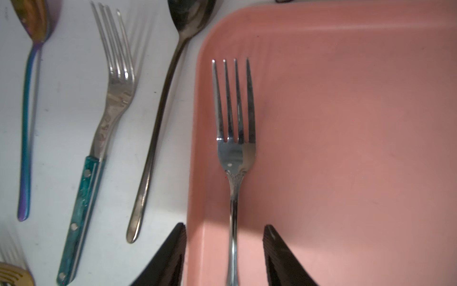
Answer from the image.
Tell me the along-axis distance from the gripper's tips to the teal-handled fork at (121, 78). (Unit: inches)
3.0 inches
Horizontal alignment with the teal-handled fork at (121, 78) requires moving which way, left or right?
Left
